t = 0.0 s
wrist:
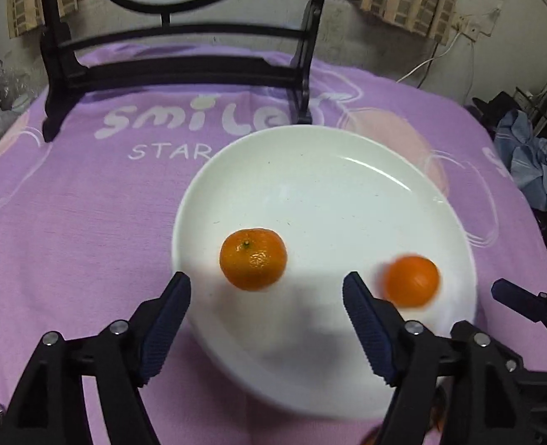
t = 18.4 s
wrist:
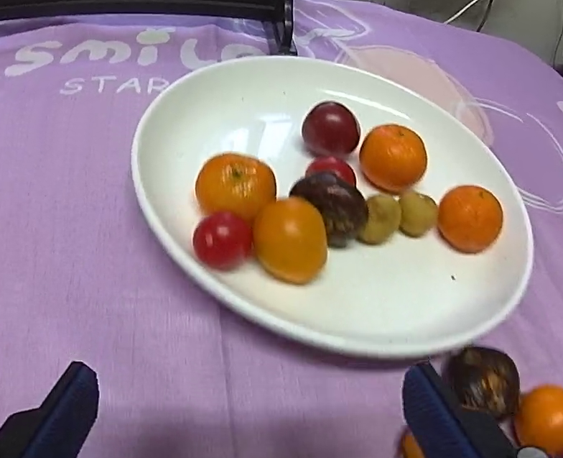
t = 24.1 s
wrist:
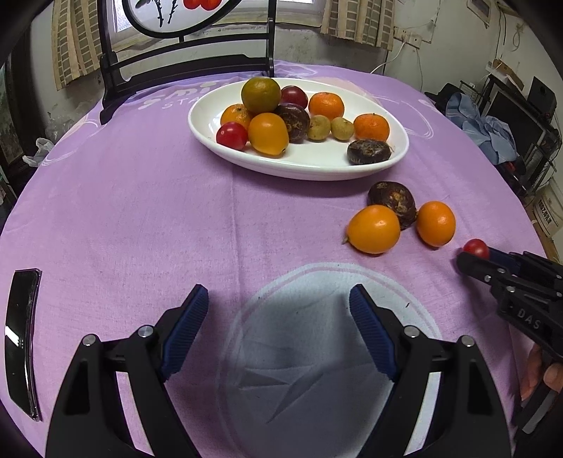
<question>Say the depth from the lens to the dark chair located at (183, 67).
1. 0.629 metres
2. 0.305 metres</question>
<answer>2. 0.305 metres</answer>
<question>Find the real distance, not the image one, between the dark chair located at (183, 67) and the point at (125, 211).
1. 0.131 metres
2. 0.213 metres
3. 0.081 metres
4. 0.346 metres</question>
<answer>4. 0.346 metres</answer>
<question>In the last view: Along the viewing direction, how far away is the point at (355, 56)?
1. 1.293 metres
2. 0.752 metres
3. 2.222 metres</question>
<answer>2. 0.752 metres</answer>
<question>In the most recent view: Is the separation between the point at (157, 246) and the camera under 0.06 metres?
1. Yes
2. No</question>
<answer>2. No</answer>
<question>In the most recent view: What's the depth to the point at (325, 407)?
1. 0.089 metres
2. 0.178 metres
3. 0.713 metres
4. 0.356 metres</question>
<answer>1. 0.089 metres</answer>
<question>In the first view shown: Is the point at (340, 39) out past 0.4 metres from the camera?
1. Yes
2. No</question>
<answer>1. Yes</answer>
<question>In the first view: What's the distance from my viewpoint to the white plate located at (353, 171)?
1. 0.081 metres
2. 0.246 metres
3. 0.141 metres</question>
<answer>2. 0.246 metres</answer>
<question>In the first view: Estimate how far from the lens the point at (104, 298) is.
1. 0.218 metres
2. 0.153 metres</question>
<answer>2. 0.153 metres</answer>
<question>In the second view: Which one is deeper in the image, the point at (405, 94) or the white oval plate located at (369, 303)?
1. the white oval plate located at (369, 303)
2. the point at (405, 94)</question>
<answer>2. the point at (405, 94)</answer>
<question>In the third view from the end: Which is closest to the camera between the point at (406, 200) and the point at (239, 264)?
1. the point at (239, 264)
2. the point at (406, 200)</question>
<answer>1. the point at (239, 264)</answer>
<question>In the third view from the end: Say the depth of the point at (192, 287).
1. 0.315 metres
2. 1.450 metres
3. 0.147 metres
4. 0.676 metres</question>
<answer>3. 0.147 metres</answer>
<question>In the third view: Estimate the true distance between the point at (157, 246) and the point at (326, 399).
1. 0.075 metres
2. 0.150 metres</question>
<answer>2. 0.150 metres</answer>
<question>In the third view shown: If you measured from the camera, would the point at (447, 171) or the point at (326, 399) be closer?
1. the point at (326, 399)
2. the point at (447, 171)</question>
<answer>1. the point at (326, 399)</answer>
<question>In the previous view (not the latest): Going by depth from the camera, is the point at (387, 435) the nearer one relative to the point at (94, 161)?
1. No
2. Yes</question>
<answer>2. Yes</answer>
